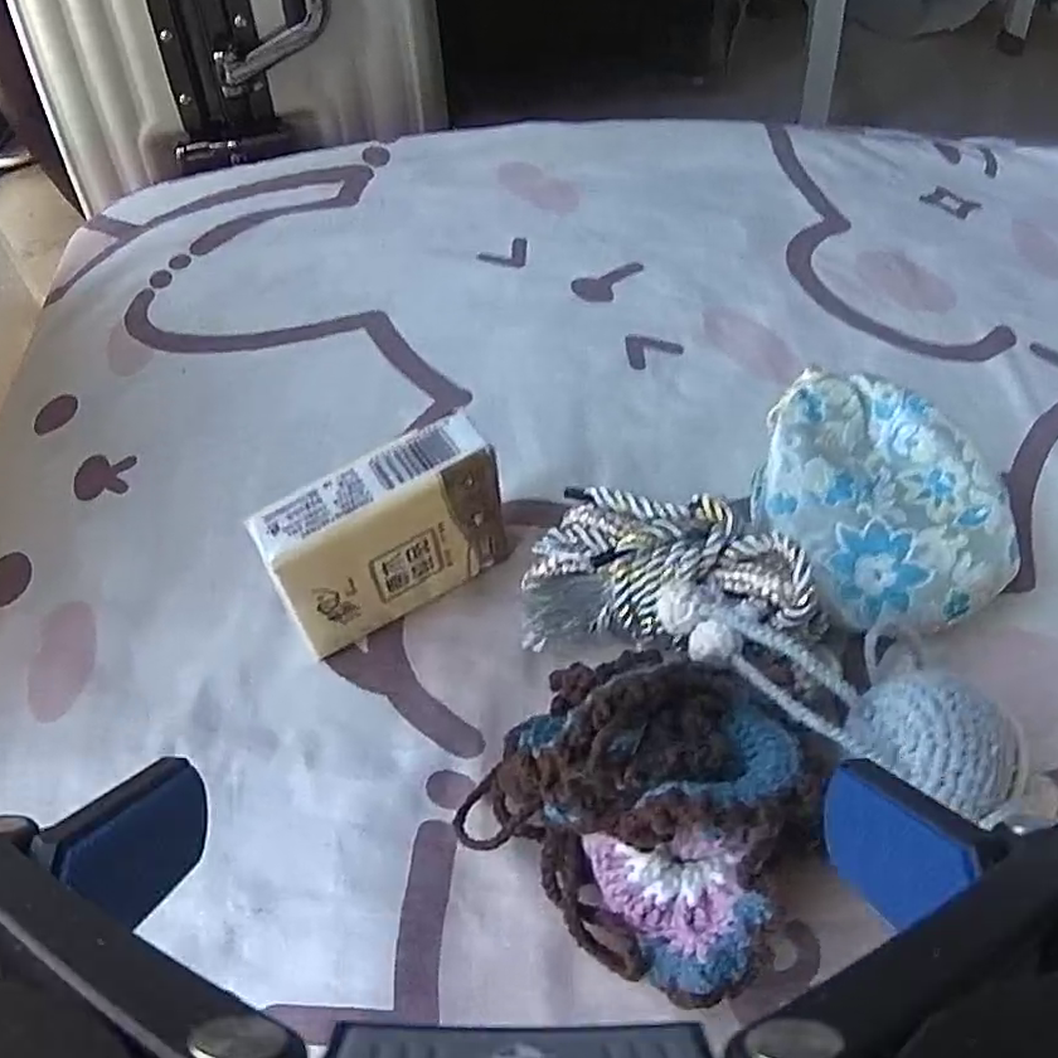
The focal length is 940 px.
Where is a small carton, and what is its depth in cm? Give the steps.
Location: (381, 532)
Opposite edges: (279, 593), (498, 472)
Size in pixels = √((498 − 279)² + (593 − 472)²) = 250 px
Physical size ≈ 7.4 cm
Depth = focal length × physical size / size in pixels = 940 × 7.4 / 250 = 27.8 cm
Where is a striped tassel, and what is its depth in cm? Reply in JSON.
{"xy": [645, 576], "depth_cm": 27.1}
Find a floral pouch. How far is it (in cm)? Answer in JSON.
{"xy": [891, 513], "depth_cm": 28.6}
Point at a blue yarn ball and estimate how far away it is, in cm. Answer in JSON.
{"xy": [941, 727], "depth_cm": 21.6}
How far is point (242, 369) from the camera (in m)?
0.38
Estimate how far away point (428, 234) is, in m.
0.42
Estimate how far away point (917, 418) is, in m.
0.30
